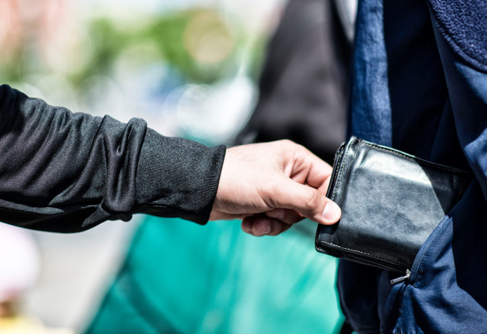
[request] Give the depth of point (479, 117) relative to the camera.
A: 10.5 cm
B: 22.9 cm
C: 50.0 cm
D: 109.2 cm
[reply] C
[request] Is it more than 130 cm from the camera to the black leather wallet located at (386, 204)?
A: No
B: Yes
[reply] A
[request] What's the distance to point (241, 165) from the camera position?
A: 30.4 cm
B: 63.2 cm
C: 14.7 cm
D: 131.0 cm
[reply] B
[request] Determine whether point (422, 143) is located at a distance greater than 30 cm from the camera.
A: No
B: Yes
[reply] B
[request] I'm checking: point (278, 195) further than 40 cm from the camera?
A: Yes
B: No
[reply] A
